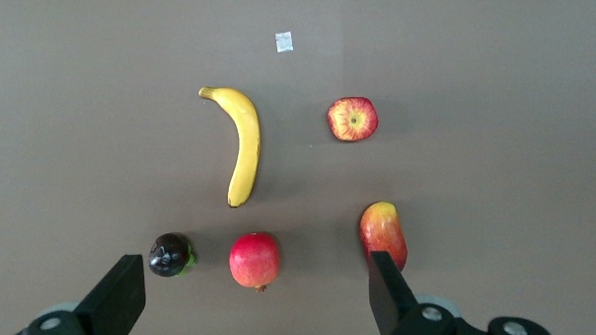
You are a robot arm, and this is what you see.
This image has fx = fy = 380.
(1) quick one: in the image, would the red-yellow mango at (382, 233) go down or up to get to the yellow banana at (241, 143)?
Solution: Up.
(2) State whether the gripper appears to the left or right of the red-yellow mango at (382, 233) in the photo.
Solution: Left.
(3) Seen in this image, does the red apple at (351, 119) lie left or right of the gripper?
Solution: Right.
(4) The red pomegranate at (256, 258) doesn't move. Which direction in the frame, up or down, does the red apple at (351, 119) have to travel to reach it?
Solution: Down.
(5) For the red apple at (351, 119) to end up at the red pomegranate at (256, 258), does it shift right or left?
Solution: Left.
(6) Tell me if the fingertips are on the left or right side of the yellow banana at (241, 143) as seen in the image.
Solution: Right.
